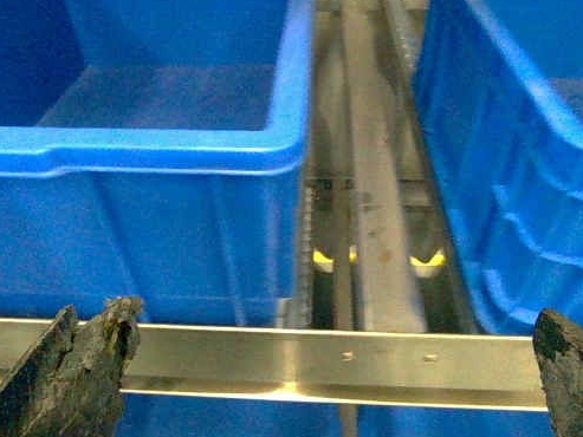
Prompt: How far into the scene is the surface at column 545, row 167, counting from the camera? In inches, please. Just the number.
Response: 9.9

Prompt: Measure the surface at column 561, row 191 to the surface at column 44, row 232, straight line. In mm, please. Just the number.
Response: 279

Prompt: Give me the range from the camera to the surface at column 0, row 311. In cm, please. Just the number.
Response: 32.6

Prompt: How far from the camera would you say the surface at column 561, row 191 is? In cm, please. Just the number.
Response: 23.9

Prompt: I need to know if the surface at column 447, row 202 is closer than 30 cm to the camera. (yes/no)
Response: no

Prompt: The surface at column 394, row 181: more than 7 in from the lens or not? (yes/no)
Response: yes

